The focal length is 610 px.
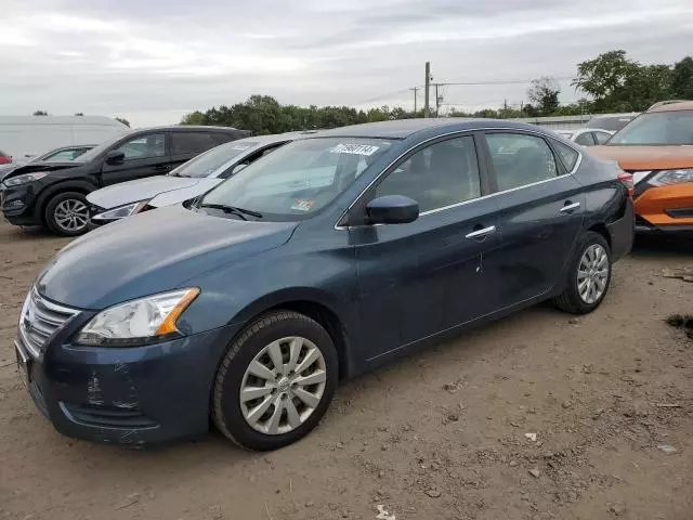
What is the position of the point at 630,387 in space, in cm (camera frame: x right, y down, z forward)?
(174, 78, 373)

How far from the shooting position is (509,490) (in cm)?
276

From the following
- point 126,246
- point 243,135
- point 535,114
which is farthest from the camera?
point 535,114

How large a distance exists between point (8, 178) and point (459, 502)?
1002cm

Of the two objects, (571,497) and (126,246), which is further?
(126,246)

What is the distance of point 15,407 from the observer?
3.71 metres

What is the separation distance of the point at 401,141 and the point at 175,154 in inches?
283

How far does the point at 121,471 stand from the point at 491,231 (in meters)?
2.57

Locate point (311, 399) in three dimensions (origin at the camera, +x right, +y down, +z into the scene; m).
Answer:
(-0.18, 0.72, 3.17)

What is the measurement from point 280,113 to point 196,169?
48.0 meters

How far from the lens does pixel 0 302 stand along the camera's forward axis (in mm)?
6055

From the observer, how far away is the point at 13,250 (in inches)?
357

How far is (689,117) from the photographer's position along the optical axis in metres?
7.56

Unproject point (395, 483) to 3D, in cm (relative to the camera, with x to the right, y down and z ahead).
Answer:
(23, 104, 284)

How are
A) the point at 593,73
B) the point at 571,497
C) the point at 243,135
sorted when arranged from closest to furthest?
1. the point at 571,497
2. the point at 243,135
3. the point at 593,73

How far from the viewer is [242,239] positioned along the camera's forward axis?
3156 millimetres

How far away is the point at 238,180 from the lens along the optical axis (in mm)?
4336

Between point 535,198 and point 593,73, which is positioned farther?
point 593,73

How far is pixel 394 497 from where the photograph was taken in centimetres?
274

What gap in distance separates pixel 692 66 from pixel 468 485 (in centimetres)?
6672

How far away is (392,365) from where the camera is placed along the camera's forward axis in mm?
4141

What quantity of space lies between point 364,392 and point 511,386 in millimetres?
918
